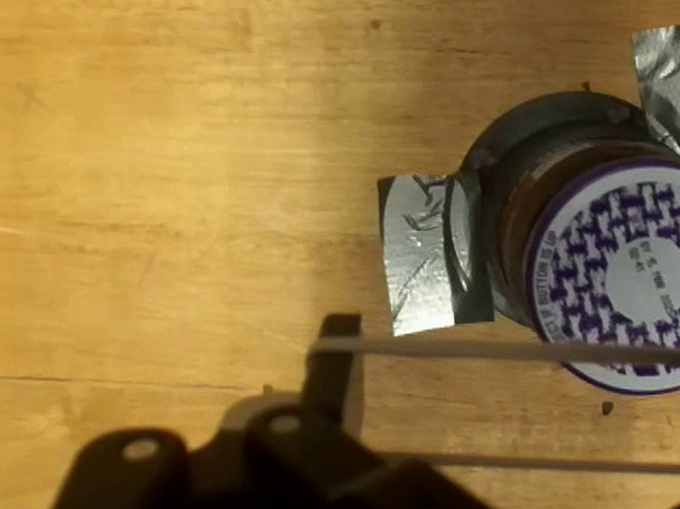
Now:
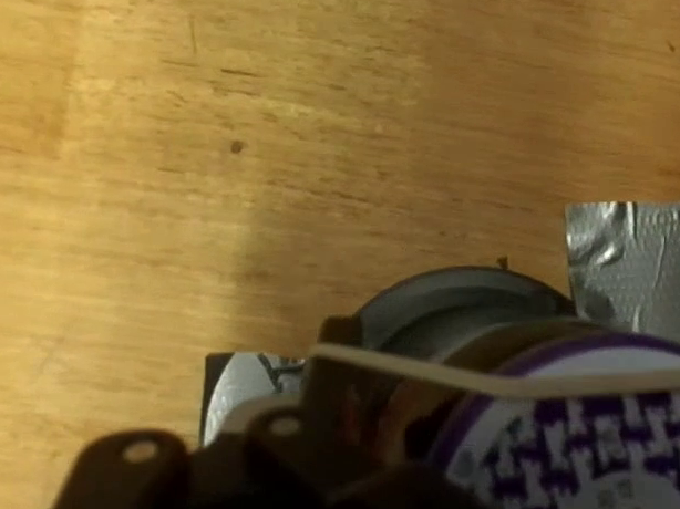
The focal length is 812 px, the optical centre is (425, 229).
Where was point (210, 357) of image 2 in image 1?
[380, 181]
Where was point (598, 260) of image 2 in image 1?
[661, 74]
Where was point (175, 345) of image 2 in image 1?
[356, 175]
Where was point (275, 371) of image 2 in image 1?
[426, 185]
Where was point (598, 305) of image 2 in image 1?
[664, 110]
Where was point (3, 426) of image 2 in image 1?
[252, 241]
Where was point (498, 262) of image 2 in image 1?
[583, 86]
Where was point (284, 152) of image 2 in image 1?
[411, 22]
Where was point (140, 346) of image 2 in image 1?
[331, 178]
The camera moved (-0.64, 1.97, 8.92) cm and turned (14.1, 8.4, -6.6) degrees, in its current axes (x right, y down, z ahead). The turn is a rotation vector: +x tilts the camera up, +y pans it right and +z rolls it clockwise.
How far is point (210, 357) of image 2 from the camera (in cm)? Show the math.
Match in image 1: (380, 181)
Lens distortion: small
Without the rotation = (380, 181) rotated by (-14.1, -8.4, 6.6) degrees = (251, 371)
Shift in x = 251 - 210 = 41 px
Pixels from centre = 251 - 425 = -174 px
Depth = (focal length · move right - pixels from centre · move ahead) / shift = (812 · (-0.64) - (-174) · 8.92) / 41 = (-519.68 - (-1552.08)) / 41 = 1032.4 / 41 = 25.2 cm
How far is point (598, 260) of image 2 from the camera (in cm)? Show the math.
Match in image 1: (661, 74)
Lens distortion: small
Without the rotation = (661, 74) rotated by (-14.1, -8.4, 6.6) degrees = (538, 297)
Shift in x = 538 - 598 = -60 px
Pixels from centre = 538 - 425 = 113 px
Depth = (focal length · move right - pixels from centre · move ahead) / shift = (812 · (-0.64) - 113 · 8.92) / (-60) = (-519.68 - 1007.96) / (-60) = -1527.64 / (-60) = 25.5 cm
